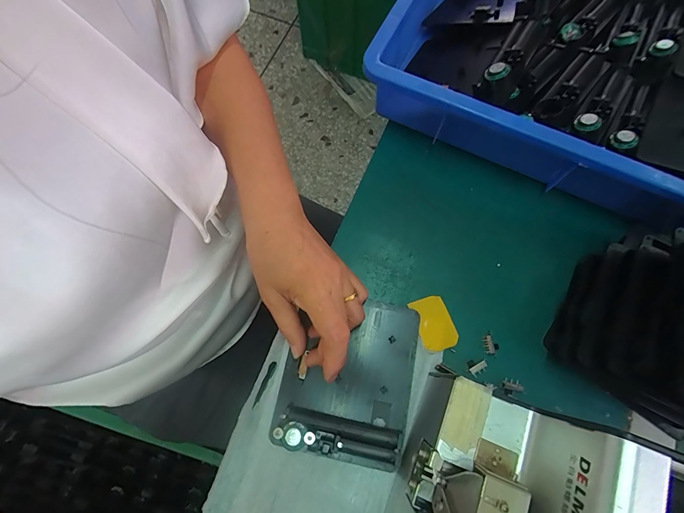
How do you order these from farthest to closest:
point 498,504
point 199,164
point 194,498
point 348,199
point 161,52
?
point 348,199 > point 194,498 > point 199,164 > point 161,52 > point 498,504

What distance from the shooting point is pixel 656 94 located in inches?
11.49

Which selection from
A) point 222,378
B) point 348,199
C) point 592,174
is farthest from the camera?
point 348,199

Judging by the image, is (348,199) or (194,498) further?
(348,199)

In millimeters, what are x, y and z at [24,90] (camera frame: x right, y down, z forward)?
(-147, -77, 156)

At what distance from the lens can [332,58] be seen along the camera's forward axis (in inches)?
50.47

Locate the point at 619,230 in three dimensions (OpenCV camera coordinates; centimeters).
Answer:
(26.5, -2.5, 32.0)

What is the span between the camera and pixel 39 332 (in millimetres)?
178

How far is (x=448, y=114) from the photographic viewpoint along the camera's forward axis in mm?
305

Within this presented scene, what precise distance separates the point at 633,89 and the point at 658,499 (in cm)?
32.3

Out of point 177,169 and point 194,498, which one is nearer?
point 177,169

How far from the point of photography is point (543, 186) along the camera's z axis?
13.45 inches

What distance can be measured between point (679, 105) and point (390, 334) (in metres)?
0.313

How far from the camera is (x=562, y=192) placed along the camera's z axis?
33.7 centimetres

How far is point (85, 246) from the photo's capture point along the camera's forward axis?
7.29 inches

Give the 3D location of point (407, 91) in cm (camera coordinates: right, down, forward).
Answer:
(5.9, -14.8, 30.3)

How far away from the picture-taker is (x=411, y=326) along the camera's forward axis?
0.307 metres

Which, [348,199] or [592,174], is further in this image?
[348,199]

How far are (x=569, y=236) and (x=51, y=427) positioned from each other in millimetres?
857

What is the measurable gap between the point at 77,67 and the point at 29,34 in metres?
0.021

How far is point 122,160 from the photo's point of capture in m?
0.195

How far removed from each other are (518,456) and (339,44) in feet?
4.489

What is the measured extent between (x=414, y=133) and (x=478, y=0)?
18.2 centimetres
